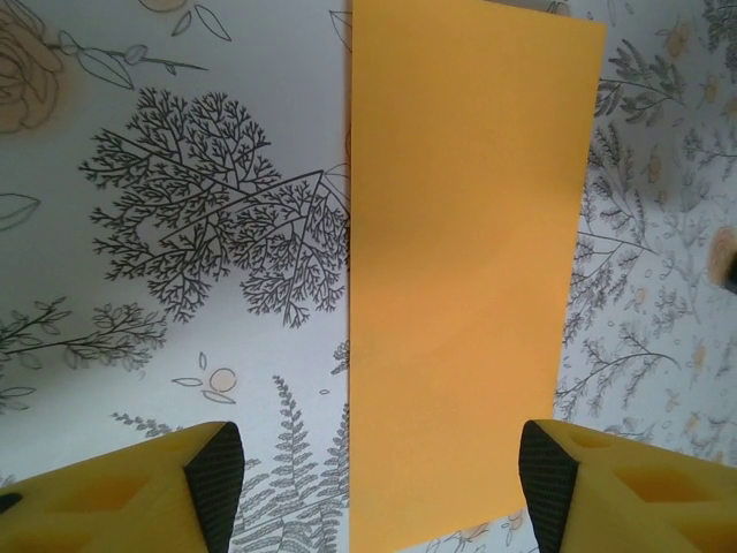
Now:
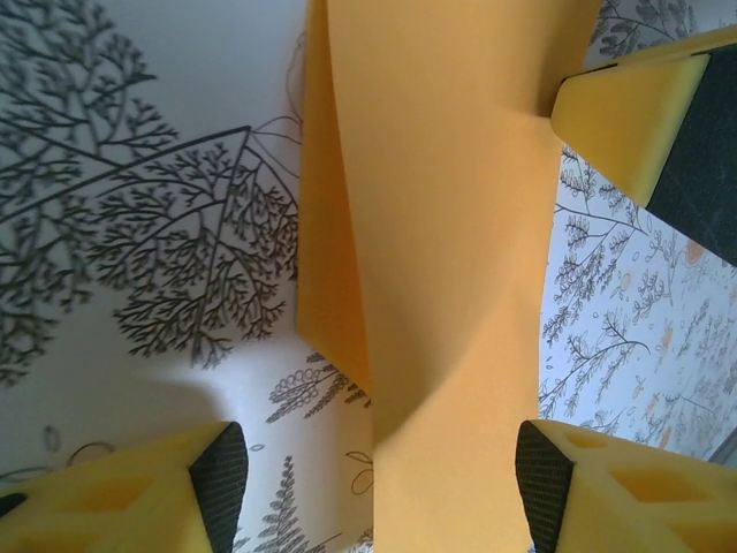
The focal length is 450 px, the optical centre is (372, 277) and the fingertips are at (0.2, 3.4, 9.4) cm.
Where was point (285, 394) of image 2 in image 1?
[343, 354]
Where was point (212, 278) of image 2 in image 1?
[298, 266]
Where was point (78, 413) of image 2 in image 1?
[217, 346]
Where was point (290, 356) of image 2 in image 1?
[347, 326]
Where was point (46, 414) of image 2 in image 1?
[201, 344]
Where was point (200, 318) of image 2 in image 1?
[290, 292]
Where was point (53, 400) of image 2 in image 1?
[205, 335]
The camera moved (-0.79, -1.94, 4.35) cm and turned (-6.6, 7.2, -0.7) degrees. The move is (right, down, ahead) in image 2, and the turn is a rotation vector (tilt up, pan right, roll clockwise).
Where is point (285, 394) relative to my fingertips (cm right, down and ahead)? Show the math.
Match in image 1: (343, 354)
Lens distortion: small
Without the rotation = (343, 354) rotated by (6.6, -7.2, 0.7) degrees = (286, 301)
Shift in y = 301 - 394 = -93 px
Pixels from centre = 301 - 277 = 24 px
Depth = (focal length * move down - pixels from centre * move ahead) / shift = (450 * (-1.94) - 24 * 4.35) / (-93) = (-873 - 104.4) / (-93) = -977.4 / (-93) = 10.5 cm
Right of the camera = (x - centre x) * depth / focal length = (285 - 372) * 10.5 / 450 = -2.0 cm
Down from the camera = (y - centre y) * depth / focal length = (394 - 277) * 10.5 / 450 = 2.7 cm
Offset = (right, down, depth) - fingertips = (-2.0, 2.7, 10.5) - (0.2, 3.4, 9.4) = (-2.2, -0.7, 1.1) cm
Is that point where the fingertips would close? maybe
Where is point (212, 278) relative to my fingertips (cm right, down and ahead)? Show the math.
Match in image 1: (298, 266)
Lens distortion: small
Without the rotation = (298, 266) rotated by (6.6, -7.2, 0.7) degrees = (238, 211)
Shift in y = 211 - 278 = -67 px
Pixels from centre = 211 - 277 = -66 px
Depth = (focal length * move down - pixels from centre * move ahead) / shift = (450 * (-1.94) - (-66) * 4.35) / (-67) = (-873 - (-287.1)) / (-67) = -585.9 / (-67) = 8.7 cm
Right of the camera = (x - centre x) * depth / focal length = (212 - 372) * 8.7 / 450 = -3.1 cm
Down from the camera = (y - centre y) * depth / focal length = (278 - 277) * 8.7 / 450 = 0.0 cm
Offset = (right, down, depth) - fingertips = (-3.1, 0.0, 8.7) - (0.2, 3.4, 9.4) = (-3.3, -3.4, -0.7) cm
Is that point where the fingertips would close? no
